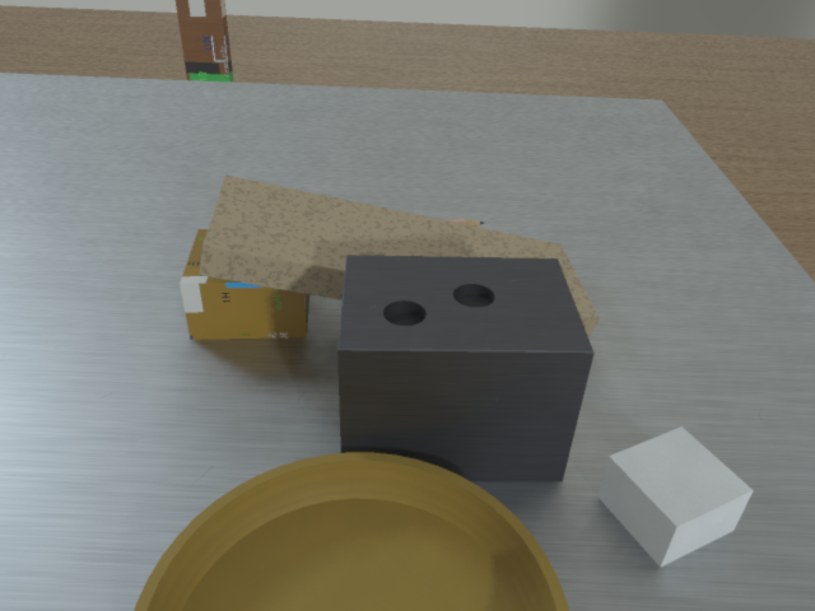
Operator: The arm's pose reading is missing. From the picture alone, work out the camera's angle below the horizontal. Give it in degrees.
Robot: 35 deg
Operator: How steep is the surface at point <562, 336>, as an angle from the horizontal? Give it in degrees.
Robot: 0 deg
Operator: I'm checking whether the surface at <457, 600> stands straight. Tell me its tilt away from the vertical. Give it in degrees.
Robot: 90 deg
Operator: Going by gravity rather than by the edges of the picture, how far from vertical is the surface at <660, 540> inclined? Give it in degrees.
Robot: 0 deg
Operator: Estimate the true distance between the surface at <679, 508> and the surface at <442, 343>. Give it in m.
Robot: 0.10 m
